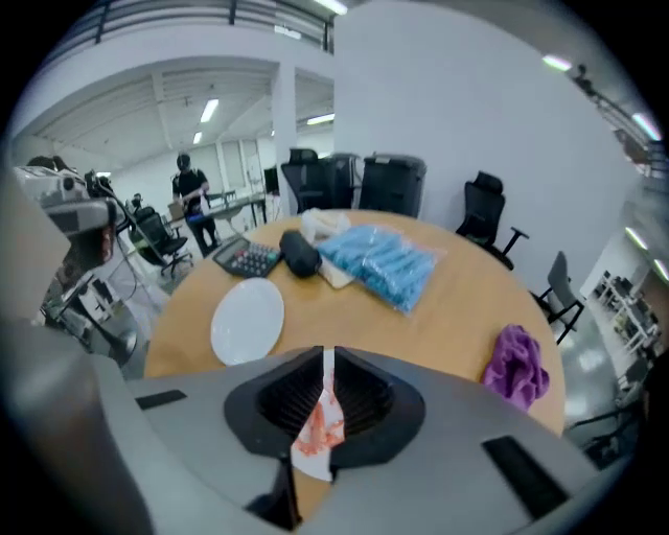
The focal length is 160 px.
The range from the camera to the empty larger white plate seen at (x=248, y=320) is 24.0 cm.
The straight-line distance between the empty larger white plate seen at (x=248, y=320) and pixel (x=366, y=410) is 23.3 cm.
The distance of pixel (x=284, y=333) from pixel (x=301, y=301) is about 6.9 cm.
